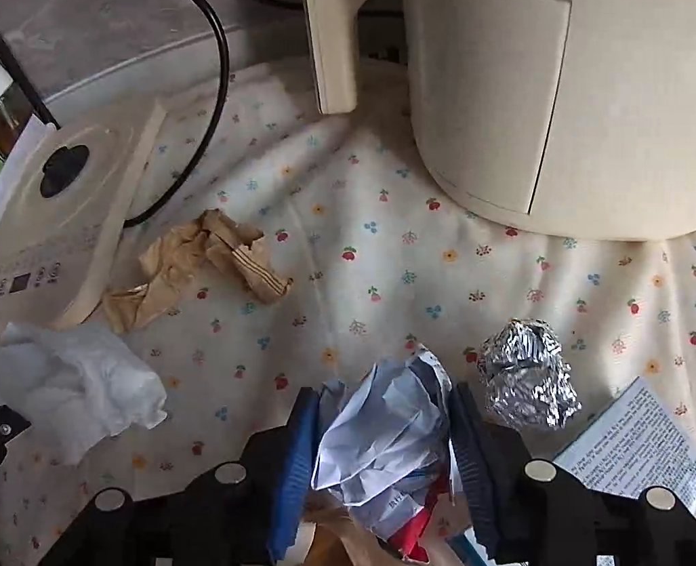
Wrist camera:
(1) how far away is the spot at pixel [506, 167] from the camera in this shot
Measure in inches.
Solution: 6.6 in
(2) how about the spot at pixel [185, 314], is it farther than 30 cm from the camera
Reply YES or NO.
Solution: NO
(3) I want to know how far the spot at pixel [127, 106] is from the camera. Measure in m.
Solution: 0.316 m
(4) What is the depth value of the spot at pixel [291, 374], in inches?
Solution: 7.3 in
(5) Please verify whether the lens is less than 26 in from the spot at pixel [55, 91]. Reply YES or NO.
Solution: YES
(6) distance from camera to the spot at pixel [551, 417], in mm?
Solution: 130 mm
